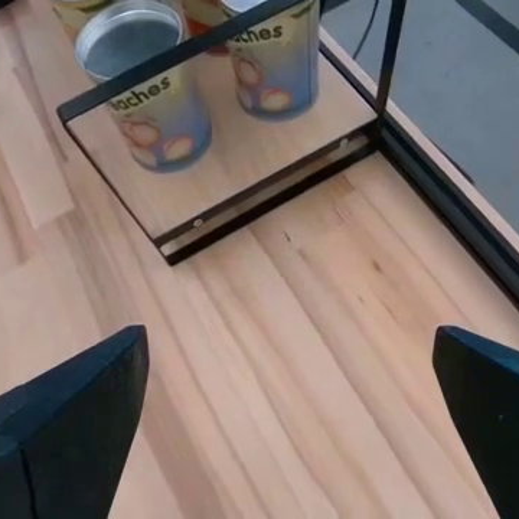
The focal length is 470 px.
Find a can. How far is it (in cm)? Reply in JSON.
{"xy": [276, 49], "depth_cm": 30.9}
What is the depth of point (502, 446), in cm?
8.4
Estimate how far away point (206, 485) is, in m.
0.316
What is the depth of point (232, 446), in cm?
32.4
